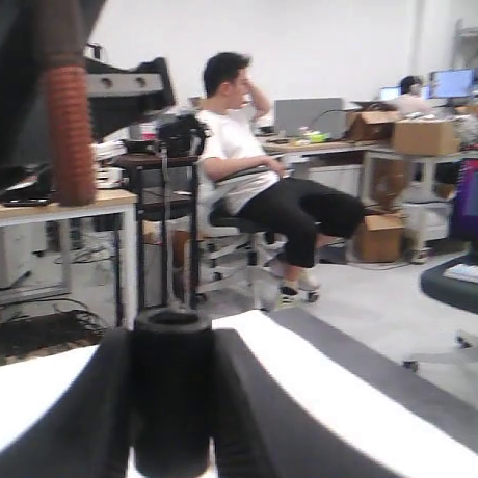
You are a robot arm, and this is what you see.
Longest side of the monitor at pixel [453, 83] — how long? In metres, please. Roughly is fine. 0.4
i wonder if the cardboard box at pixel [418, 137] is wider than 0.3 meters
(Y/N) N
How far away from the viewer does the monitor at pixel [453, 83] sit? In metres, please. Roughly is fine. 5.4
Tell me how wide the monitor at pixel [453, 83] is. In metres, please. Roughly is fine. 0.3
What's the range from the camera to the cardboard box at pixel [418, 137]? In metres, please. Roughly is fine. 3.0
